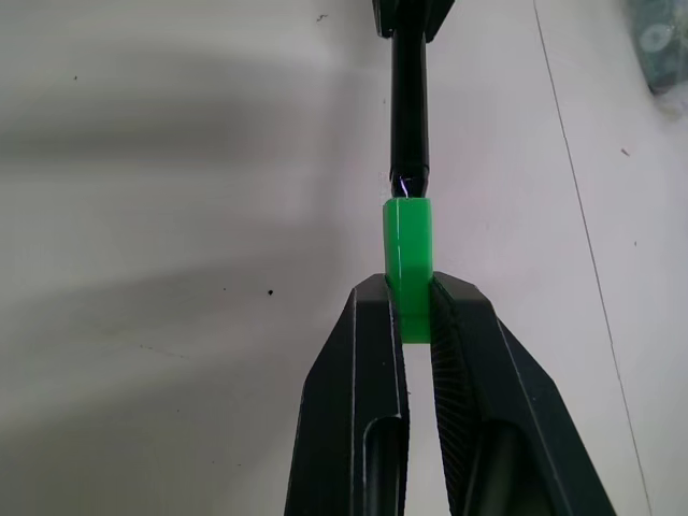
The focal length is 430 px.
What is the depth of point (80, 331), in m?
0.113
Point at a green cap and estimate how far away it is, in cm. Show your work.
Pixel: (409, 259)
Edges: (407, 198), (407, 343)
Apparent span = 343 - 198 = 145 px
Real span ~ 3.4 cm
Distance from the camera = focal length * real span / apparent span = 430 * 3.4 / 145 = 10.1 cm
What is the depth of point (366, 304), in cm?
7.8
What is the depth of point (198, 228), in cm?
13.6
